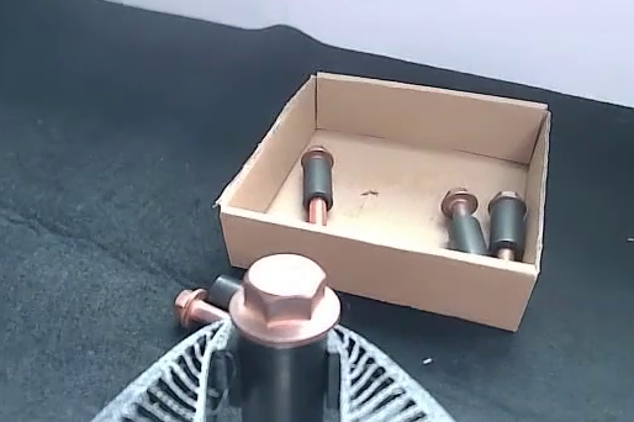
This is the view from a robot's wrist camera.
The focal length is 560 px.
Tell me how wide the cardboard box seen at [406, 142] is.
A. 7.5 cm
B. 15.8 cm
B
